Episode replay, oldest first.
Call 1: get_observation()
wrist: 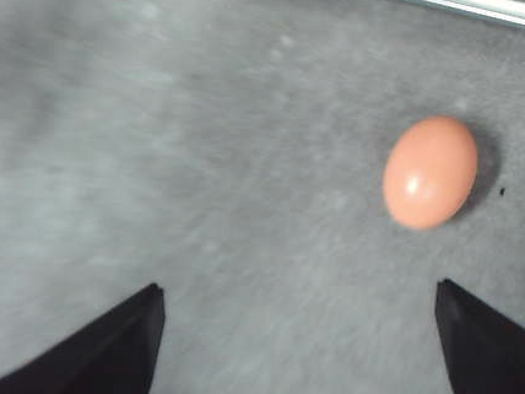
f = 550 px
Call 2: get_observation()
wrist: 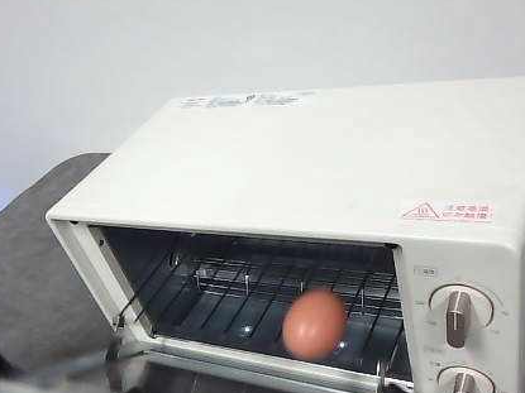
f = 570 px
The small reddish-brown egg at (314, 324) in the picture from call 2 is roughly 50 mm across.
